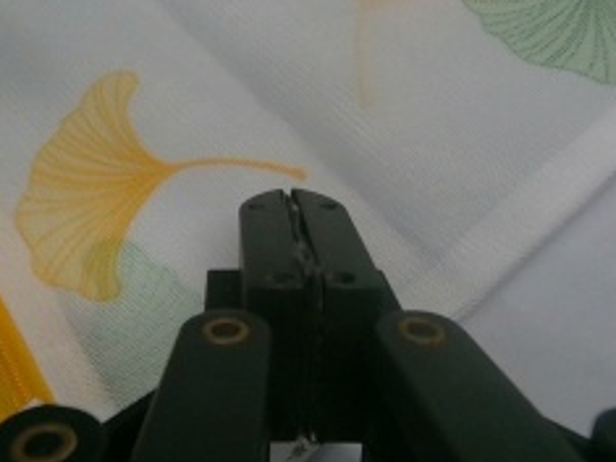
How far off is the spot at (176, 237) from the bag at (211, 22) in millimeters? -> 57 mm
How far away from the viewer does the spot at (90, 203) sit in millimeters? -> 116 mm
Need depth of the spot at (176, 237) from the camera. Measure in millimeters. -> 113 mm
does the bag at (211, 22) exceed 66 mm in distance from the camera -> yes
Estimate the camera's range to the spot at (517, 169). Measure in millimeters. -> 118 mm
